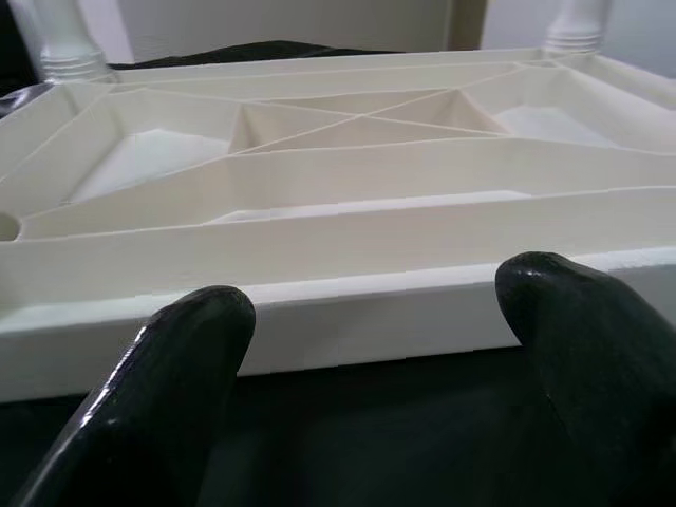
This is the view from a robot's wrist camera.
Is the surface at (x=349, y=356) or the surface at (x=589, y=275) the nearer one? Answer: the surface at (x=589, y=275)
Can you estimate how far the surface at (x=349, y=356) is from the surface at (x=595, y=348)? Answer: roughly 3.2 inches
Tell me which of the surface at (x=590, y=437) and the surface at (x=144, y=283) sits nearer to the lens. Answer: the surface at (x=590, y=437)
Say the depth of the surface at (x=417, y=345). Answer: roughly 5.4 inches
Would you say the surface at (x=595, y=348) sits under 4 inches away from the camera? (yes/no) Answer: yes
